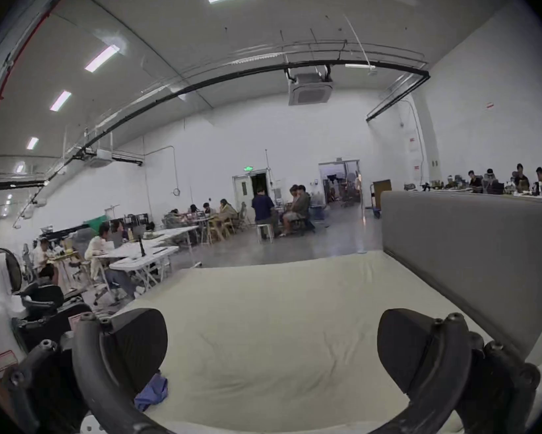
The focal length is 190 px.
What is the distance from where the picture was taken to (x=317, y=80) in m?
3.191

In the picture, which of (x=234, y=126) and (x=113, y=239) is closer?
(x=113, y=239)

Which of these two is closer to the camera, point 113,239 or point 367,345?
point 367,345

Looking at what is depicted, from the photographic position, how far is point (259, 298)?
3.471 ft

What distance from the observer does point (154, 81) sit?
378.9cm

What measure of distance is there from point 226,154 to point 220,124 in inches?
54.51

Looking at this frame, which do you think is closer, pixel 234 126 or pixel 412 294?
pixel 412 294

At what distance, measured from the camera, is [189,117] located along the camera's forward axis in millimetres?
7181

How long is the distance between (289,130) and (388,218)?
656.8 cm

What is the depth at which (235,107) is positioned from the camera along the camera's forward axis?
6.956 m

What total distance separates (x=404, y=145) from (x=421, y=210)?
7892 mm

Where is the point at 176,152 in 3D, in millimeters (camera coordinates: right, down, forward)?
(-4215, -2915, 7430)

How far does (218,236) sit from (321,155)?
4.853 metres

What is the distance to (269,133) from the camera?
6.994m

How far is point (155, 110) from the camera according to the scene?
5.701m

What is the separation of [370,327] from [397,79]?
8.544 metres

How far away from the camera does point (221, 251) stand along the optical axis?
4.121m

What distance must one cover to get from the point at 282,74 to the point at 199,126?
13.542ft

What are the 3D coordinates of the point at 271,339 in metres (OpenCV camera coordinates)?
(0.004, 0.519, 0.691)

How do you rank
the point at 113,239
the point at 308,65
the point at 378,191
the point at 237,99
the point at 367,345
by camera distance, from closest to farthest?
the point at 367,345 → the point at 113,239 → the point at 308,65 → the point at 378,191 → the point at 237,99

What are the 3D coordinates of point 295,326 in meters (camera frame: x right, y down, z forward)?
(0.111, 0.495, 0.756)

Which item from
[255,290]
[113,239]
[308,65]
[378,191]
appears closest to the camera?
[255,290]

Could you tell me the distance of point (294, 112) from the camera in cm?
677.9
